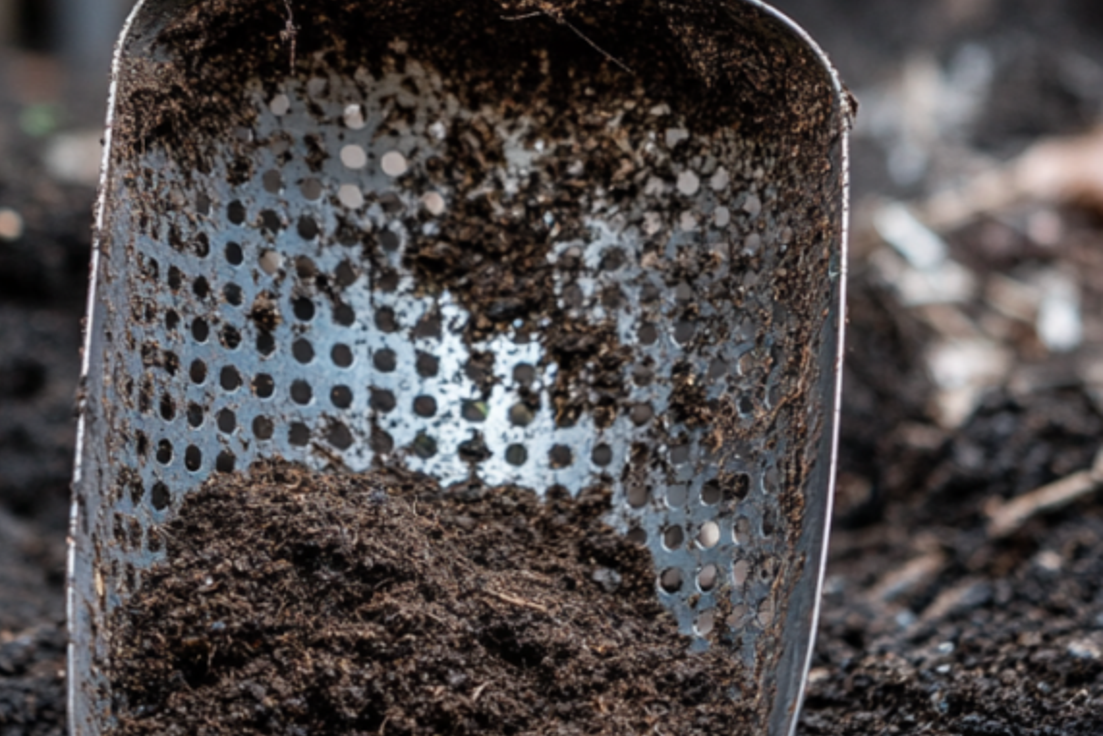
Question: How far into the scene is the shovel blade at (x=472, y=277), counting from the camera?
Answer: I'd say 84.2 centimeters.

